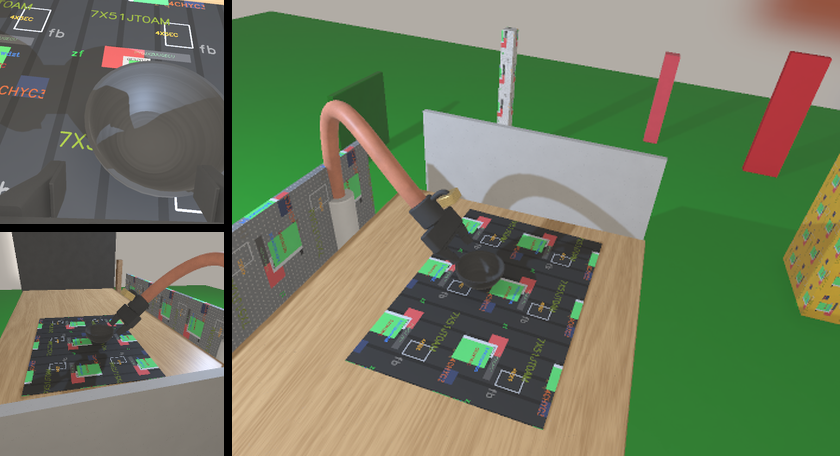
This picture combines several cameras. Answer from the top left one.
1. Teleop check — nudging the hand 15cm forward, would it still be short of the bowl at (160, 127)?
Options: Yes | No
No
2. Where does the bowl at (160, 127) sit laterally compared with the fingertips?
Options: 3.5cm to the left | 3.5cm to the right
3.5cm to the right
